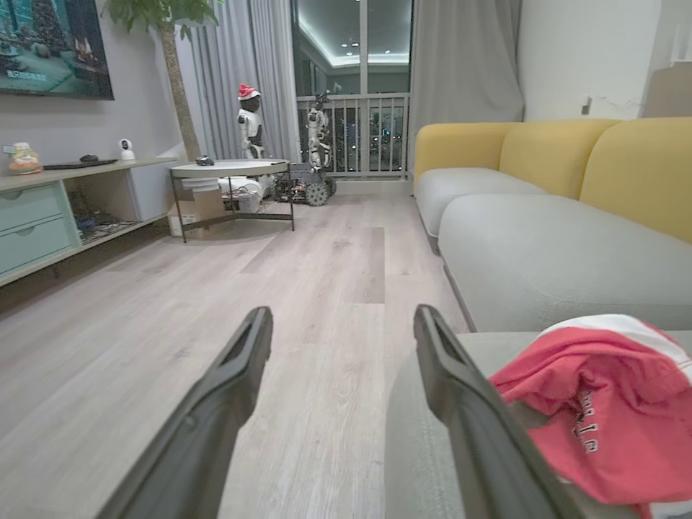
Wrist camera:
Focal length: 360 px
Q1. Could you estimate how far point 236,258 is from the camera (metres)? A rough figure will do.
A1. 2.01 metres

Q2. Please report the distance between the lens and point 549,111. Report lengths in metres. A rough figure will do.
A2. 2.71 metres

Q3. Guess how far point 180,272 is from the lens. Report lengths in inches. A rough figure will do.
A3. 72 inches

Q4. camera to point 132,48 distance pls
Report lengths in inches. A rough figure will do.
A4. 99 inches

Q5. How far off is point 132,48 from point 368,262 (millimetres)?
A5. 2342 millimetres

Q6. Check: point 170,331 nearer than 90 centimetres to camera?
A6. no

